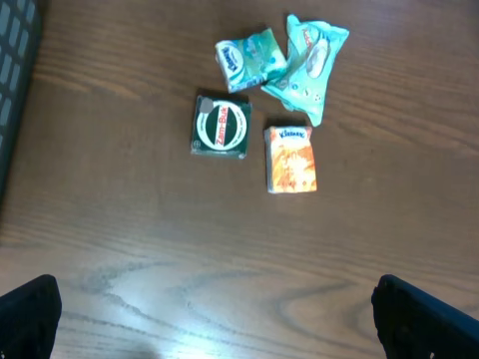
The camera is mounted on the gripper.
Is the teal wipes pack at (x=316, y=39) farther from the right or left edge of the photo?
left
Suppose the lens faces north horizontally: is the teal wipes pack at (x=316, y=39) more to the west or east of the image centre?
east
